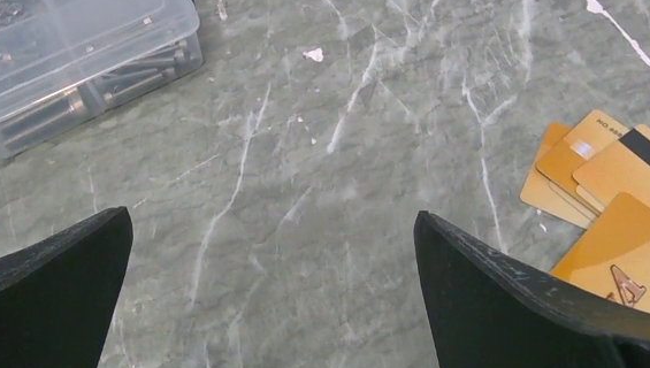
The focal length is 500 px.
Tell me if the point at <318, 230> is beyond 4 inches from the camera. Yep
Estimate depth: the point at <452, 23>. 12.1 inches or so.
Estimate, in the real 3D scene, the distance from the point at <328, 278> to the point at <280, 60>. roughly 5.4 inches
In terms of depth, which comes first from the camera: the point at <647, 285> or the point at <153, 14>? The point at <647, 285> is closest.
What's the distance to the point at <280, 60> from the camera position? It's roughly 11.5 inches from the lens.
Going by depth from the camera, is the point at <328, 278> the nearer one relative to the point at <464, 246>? Nope
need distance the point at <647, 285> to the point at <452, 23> Around 6.9 inches, point to point.
